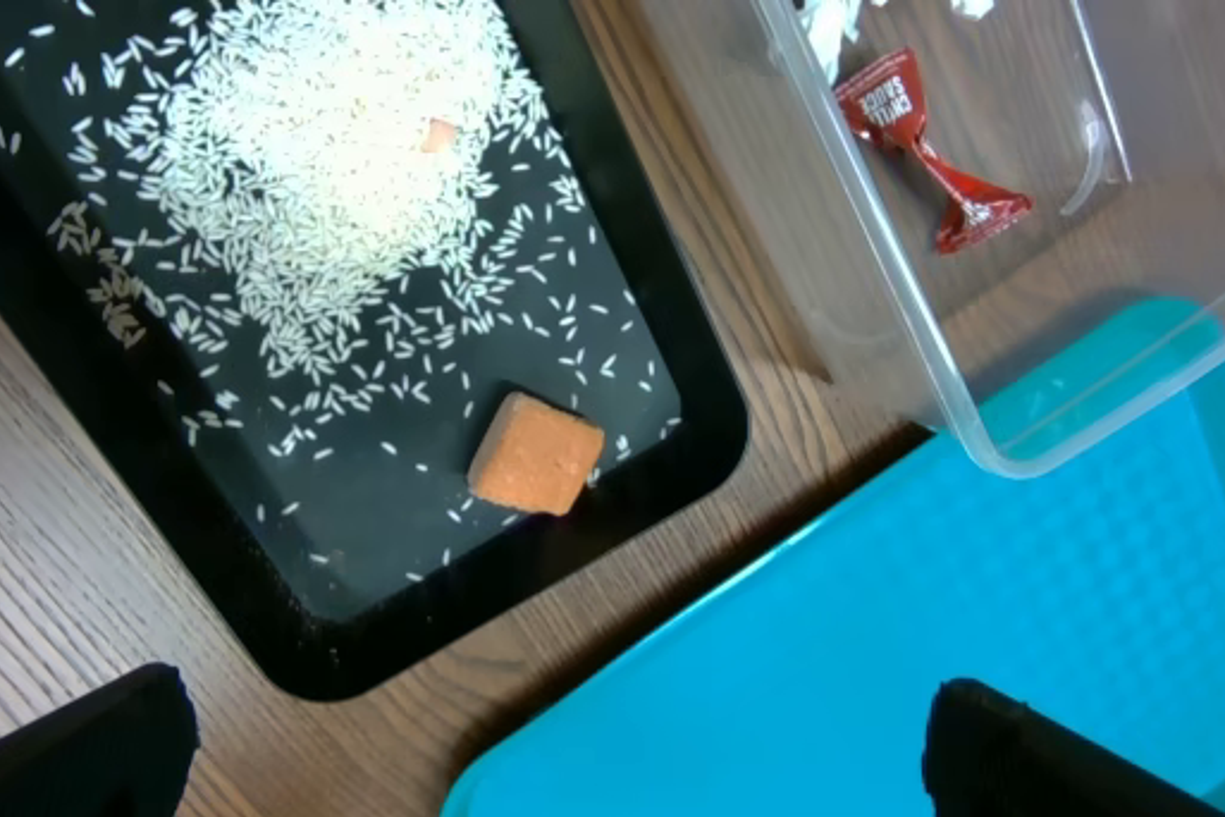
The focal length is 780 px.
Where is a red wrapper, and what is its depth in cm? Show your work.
Position in the image: (879, 96)
Endpoints: (872, 66), (991, 236)
Size in pixels = sqrt((991 - 872)**2 + (236 - 66)**2) = 208 px
Actual size ~ 8.0 cm
Distance = focal length * actual size / size in pixels = 780 * 8.0 / 208 = 30.0 cm
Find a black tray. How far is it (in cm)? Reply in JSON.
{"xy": [345, 598], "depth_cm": 29.3}
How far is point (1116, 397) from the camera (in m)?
0.241
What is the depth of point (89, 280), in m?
0.251
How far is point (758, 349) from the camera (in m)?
0.310
